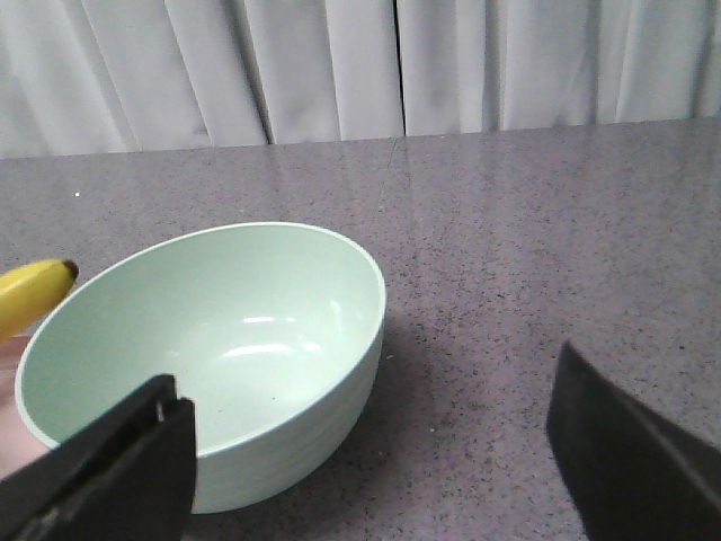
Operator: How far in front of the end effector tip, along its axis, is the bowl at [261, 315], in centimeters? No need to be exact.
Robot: 27cm
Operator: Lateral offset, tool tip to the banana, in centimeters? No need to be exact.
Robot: Left: 24cm
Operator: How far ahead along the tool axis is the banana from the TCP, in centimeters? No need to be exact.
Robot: 28cm
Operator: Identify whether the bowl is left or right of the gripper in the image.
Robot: Left
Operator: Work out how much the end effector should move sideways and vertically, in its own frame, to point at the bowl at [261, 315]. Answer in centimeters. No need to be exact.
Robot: Left: 8cm and down: 11cm
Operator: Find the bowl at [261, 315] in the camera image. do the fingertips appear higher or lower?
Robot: Lower
